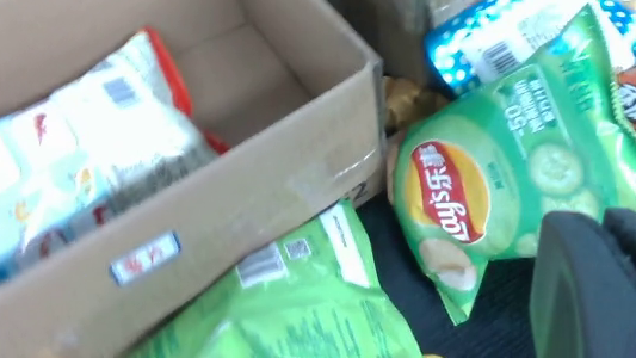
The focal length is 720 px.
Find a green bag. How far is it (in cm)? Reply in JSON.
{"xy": [541, 142], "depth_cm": 40.2}
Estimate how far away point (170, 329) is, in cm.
43.2
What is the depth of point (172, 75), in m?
0.513
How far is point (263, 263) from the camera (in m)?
0.429
